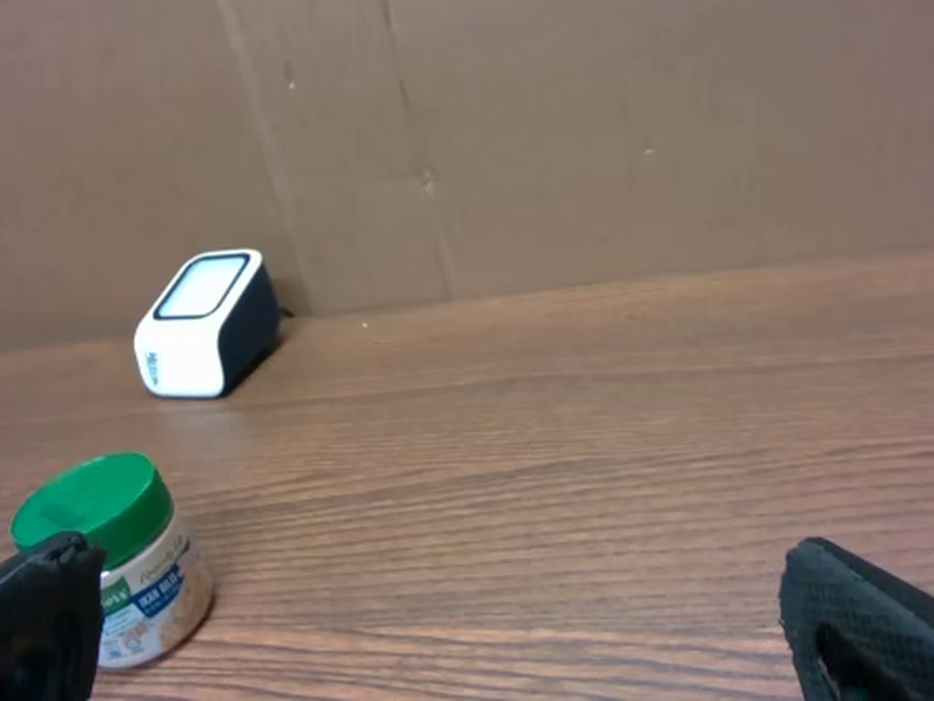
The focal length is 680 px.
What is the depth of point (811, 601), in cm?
8.7
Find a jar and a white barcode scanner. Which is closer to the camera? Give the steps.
Jar: pixel (108, 500), depth ≈ 31.3 cm
White barcode scanner: pixel (204, 336), depth ≈ 55.2 cm
Compare the depths: 31.3 < 55.2
Closer to the camera: jar
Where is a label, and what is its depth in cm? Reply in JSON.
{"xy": [154, 588], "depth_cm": 31.7}
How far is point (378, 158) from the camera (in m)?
0.616
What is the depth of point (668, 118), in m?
0.554
